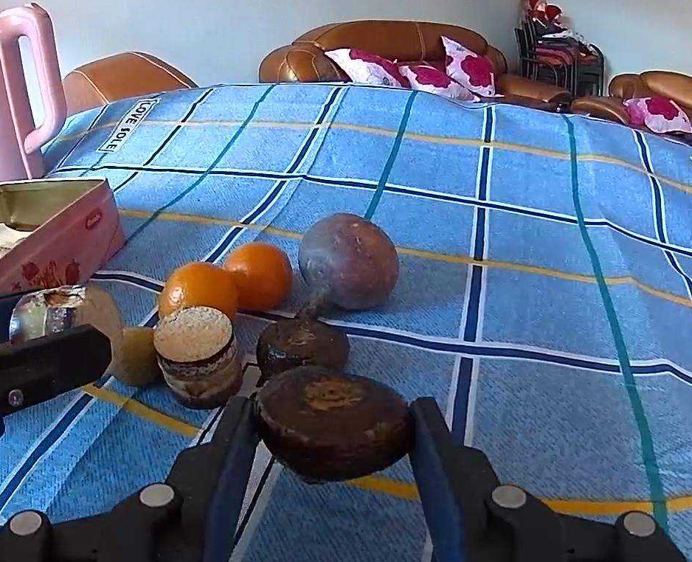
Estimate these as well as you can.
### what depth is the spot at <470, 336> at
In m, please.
That's 0.208 m.

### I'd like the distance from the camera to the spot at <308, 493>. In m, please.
About 0.141 m.

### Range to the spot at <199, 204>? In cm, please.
That's 33.4 cm.

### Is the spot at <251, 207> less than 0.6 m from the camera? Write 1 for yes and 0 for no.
1

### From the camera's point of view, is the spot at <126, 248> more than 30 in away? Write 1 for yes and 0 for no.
0

